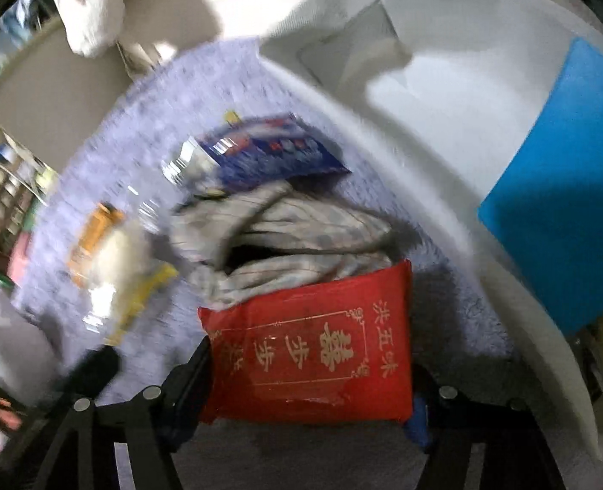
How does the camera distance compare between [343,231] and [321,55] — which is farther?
[321,55]

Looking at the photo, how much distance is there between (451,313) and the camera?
106 millimetres

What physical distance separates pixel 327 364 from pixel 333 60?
0.698ft

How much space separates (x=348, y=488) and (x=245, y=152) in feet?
0.660

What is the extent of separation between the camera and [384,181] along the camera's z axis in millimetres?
146

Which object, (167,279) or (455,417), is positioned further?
(167,279)

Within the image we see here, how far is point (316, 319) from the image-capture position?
0.330 ft

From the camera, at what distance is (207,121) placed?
0.237 meters

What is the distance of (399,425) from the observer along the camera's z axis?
0.092 metres

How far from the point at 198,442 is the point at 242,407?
2.54 inches

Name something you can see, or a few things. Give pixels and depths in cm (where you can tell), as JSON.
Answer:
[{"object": "red packet", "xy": [312, 351], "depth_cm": 9.6}, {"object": "blue snack bag", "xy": [273, 155], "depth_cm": 15.8}, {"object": "white bag", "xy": [431, 146], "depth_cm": 14.4}, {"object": "plaid cloth", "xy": [295, 240], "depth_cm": 12.5}, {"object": "blue box", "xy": [567, 210]}]

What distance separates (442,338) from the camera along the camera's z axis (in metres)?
0.103

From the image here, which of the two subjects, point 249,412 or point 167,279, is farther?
point 167,279

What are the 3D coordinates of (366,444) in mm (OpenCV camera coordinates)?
(30, 91, 92)

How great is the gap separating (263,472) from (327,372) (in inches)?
2.96

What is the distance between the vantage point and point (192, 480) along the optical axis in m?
0.099

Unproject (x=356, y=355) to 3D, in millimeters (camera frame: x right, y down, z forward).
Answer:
(21, 41, 90)

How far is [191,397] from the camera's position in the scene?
2.84 inches
